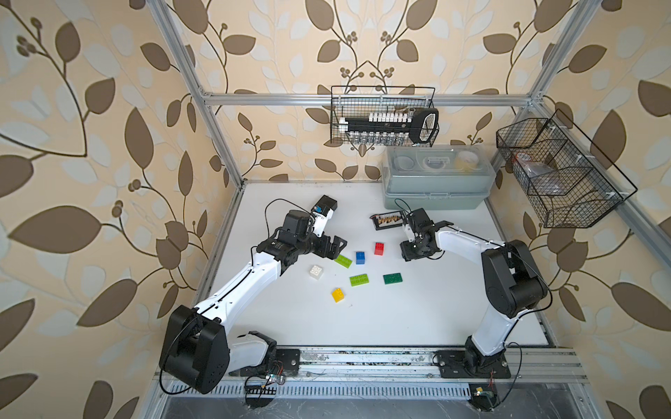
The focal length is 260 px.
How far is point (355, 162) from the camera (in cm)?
118.0
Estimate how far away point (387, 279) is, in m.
0.911
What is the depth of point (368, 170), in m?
1.212
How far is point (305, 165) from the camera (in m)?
1.195
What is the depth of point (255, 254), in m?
0.572
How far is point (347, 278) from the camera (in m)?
0.926
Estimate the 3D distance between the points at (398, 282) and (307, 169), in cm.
65.0
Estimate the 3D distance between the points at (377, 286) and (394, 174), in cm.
42.0
